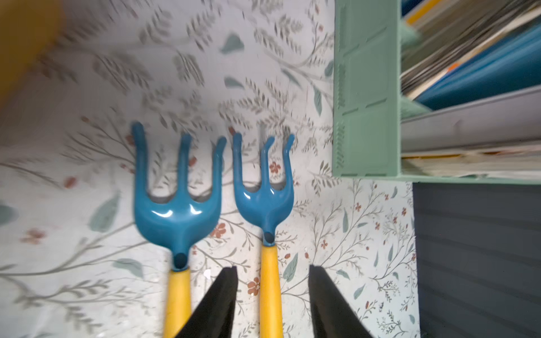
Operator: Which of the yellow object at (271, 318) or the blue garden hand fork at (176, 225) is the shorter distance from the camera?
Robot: the blue garden hand fork
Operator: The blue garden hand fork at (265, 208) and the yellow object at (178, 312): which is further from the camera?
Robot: the blue garden hand fork
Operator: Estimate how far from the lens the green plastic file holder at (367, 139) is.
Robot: 24.0 cm
